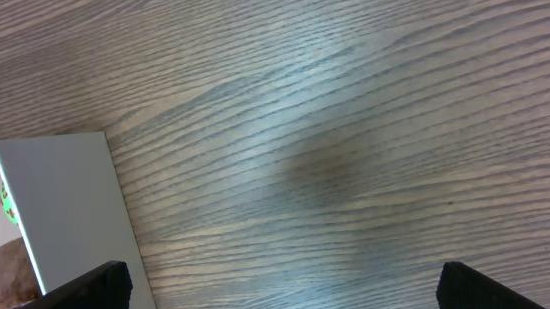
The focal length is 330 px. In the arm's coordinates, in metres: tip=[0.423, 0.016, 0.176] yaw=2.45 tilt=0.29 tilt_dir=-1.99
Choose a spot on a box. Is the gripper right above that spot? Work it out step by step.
Box: at (54, 169)
Spot straight below the gripper: (297, 171)
Offset right in the picture ~ -0.168 m
Offset up in the picture ~ 0.009 m
Picture right, in the arm's axes = (cos(yaw), sin(yaw)) = (cos(2.45), sin(2.45)) = (-0.770, 0.638)
Picture up, in the arm's axes = (-sin(yaw), cos(yaw)) = (-0.638, -0.770)
Move = offset right * picture right + offset up * picture up = -0.168 * (-0.770, 0.638) + 0.009 * (-0.638, -0.770) = (0.124, -0.114) m
Goal = tip + move = (0.423, 0.016) + (0.124, -0.114) = (0.547, -0.098) m
Length of the move = sqrt(0.124**2 + (-0.114)**2) = 0.168 m
Lined up (within 0.02 m)? 0.168 >= 0.02, so no
